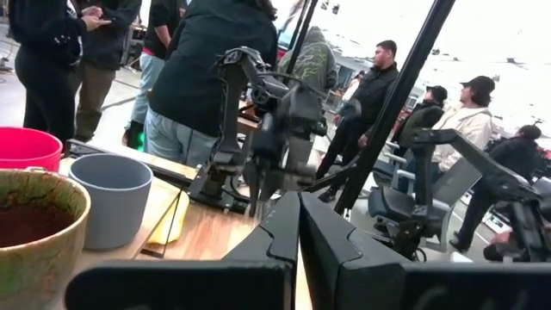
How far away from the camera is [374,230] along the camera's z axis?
2.22m

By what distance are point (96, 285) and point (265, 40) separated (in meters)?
1.10

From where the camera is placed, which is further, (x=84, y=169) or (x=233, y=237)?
(x=233, y=237)

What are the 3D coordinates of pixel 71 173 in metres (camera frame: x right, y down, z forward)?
(-0.219, 0.017, 0.292)

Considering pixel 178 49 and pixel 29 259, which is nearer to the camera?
pixel 29 259

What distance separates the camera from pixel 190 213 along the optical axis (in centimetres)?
71.0

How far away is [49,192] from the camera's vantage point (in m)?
0.24

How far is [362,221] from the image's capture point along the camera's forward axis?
2.35m

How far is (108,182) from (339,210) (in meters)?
0.61

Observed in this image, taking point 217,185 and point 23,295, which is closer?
point 23,295

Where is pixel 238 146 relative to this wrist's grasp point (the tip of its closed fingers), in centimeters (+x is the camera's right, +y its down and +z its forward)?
(-11.0, -4.6, 61.5)

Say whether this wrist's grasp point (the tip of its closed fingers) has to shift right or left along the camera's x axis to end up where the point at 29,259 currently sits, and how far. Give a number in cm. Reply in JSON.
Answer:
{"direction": "left", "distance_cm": 16.8}

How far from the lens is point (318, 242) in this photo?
0.243 ft

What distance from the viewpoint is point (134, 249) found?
0.35 meters

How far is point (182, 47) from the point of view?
1.02 meters

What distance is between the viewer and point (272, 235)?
0.226 feet

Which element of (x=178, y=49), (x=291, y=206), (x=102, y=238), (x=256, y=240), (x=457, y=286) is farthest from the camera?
(x=178, y=49)

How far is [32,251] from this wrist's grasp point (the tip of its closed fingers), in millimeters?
182

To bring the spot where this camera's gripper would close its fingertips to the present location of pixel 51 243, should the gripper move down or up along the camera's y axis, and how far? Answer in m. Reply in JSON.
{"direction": "down", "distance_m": 0.039}

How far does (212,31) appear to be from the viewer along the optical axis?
1.00m

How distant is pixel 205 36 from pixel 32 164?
0.83m

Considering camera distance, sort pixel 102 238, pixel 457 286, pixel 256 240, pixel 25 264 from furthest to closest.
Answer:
1. pixel 102 238
2. pixel 25 264
3. pixel 256 240
4. pixel 457 286

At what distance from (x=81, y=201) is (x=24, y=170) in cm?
5.3

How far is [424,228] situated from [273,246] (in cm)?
89.1

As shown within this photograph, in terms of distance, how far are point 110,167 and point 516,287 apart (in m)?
0.40

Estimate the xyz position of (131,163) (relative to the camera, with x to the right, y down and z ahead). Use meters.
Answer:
(-0.189, 0.008, 0.358)

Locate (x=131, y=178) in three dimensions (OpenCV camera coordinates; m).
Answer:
(-0.189, 0.028, 0.359)
